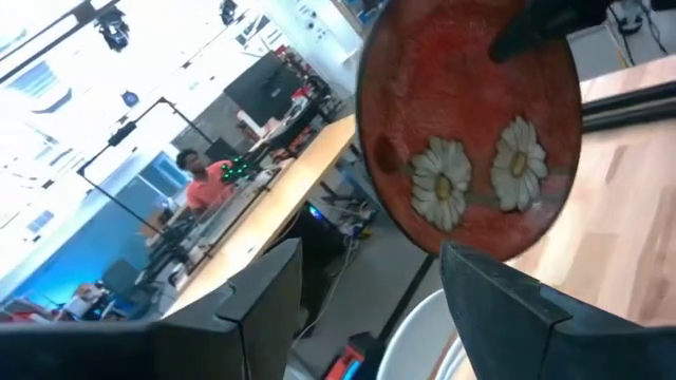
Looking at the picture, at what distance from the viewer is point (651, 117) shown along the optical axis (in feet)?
1.82

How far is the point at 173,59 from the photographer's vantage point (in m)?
3.99

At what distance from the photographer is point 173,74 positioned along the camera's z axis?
157.36 inches

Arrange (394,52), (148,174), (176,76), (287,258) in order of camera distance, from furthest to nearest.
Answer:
(176,76)
(148,174)
(394,52)
(287,258)

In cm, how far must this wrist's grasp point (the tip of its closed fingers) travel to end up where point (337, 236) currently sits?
273.5

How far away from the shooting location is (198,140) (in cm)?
327.5

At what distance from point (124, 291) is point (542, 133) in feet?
16.58

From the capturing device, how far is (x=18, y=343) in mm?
35

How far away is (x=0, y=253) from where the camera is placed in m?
3.56

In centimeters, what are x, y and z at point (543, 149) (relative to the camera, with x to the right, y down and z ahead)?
(17.1, -3.7, 28.7)

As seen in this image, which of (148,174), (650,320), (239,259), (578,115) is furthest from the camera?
(148,174)

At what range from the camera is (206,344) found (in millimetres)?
46

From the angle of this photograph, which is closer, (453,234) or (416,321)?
(453,234)

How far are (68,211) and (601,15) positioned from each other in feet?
15.54

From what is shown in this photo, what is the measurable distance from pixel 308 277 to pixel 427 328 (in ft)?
7.44

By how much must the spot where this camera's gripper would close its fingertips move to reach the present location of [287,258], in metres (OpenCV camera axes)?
(-0.024, -0.002, -0.020)

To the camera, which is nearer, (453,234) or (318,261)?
(453,234)

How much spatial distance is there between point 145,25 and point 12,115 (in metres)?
1.56

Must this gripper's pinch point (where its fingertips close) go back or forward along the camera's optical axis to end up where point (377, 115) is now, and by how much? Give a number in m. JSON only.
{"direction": "forward", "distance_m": 0.106}

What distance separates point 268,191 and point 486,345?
2.47 meters

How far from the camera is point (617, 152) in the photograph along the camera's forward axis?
557 millimetres

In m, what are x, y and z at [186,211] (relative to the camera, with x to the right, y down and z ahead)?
(-1.370, 0.162, 3.020)

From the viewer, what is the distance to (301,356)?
7.375 feet

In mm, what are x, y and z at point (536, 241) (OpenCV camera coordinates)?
(164, 40, 285)

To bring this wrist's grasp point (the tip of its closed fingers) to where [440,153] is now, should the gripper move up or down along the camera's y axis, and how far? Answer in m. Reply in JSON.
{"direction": "up", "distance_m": 0.048}

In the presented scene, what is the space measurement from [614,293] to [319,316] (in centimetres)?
219.9
